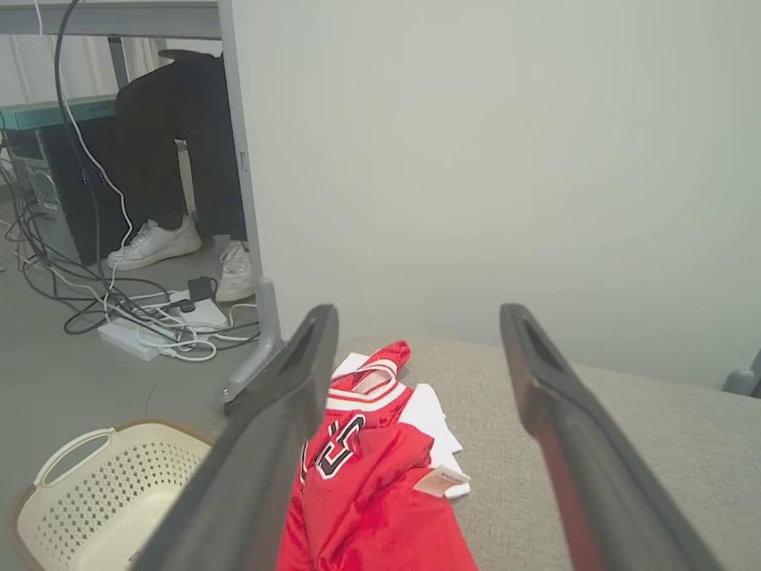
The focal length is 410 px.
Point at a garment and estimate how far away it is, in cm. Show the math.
Pixel: (173, 105)
Endpoints: (158, 69), (179, 225)
Span in pixels = sqrt((179 - 158)**2 + (225 - 69)**2) = 157 px
Real span ~ 50.8 cm
Depth = focal length * real span / span in pixels = 410 * 50.8 / 157 = 132.7 cm
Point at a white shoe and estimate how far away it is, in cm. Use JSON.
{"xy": [158, 243], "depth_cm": 143.9}
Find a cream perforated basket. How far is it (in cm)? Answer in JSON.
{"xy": [87, 513], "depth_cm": 59.7}
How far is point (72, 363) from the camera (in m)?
1.007
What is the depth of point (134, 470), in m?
0.662
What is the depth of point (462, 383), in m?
0.454
